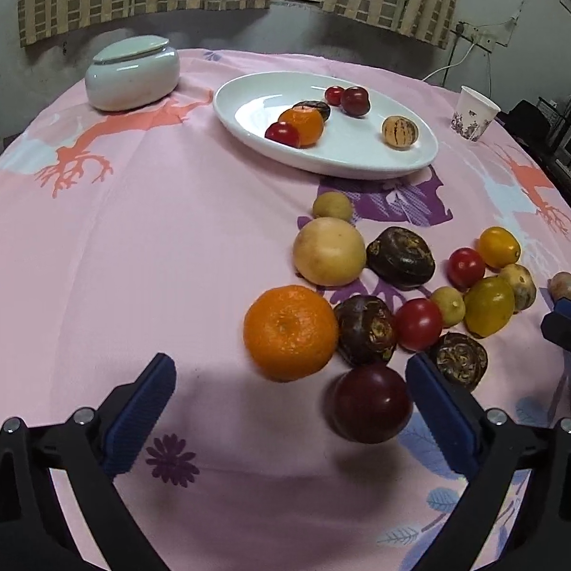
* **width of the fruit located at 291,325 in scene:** 4 cm
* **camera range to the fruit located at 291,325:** 13 cm
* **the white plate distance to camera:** 29 cm
